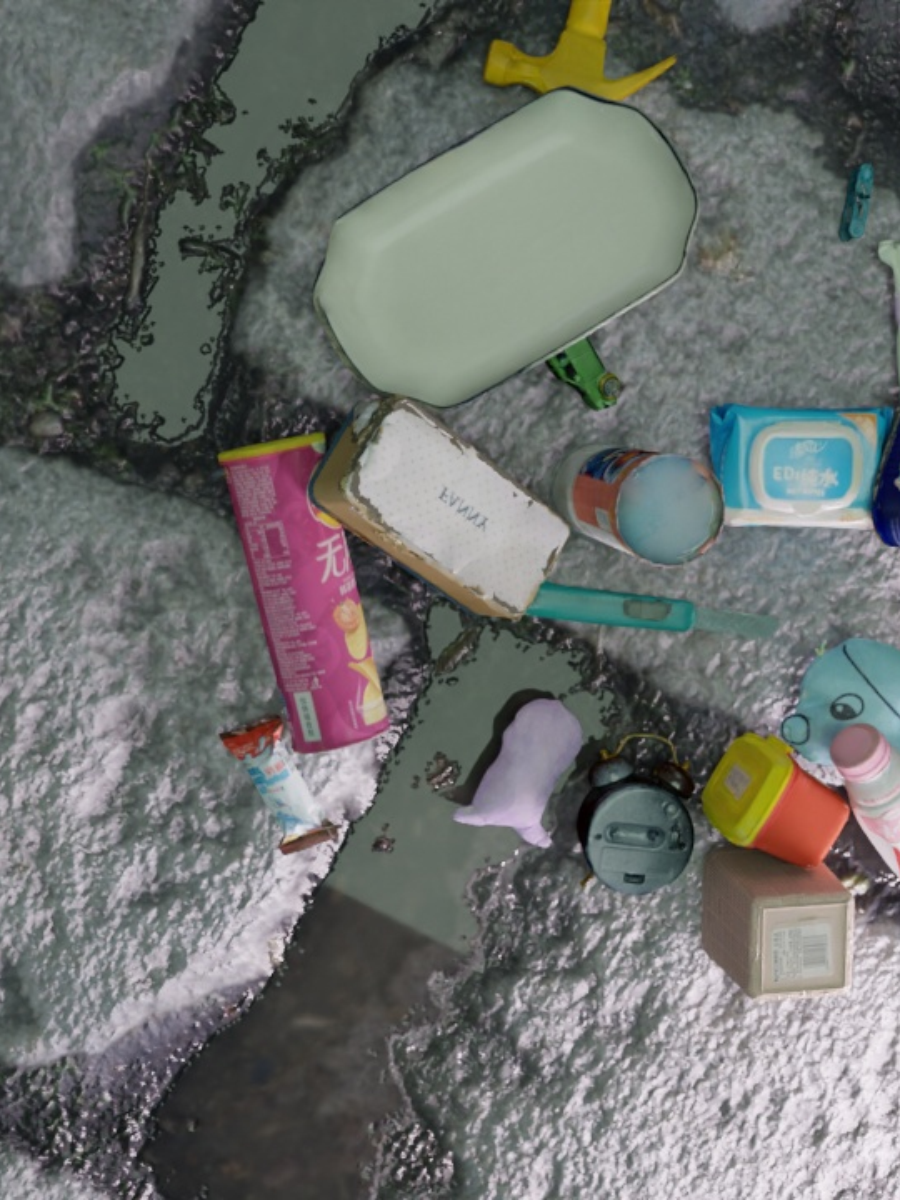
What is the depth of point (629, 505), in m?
0.97
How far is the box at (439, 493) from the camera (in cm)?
103.3
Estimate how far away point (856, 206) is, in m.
1.11
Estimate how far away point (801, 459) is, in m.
1.08
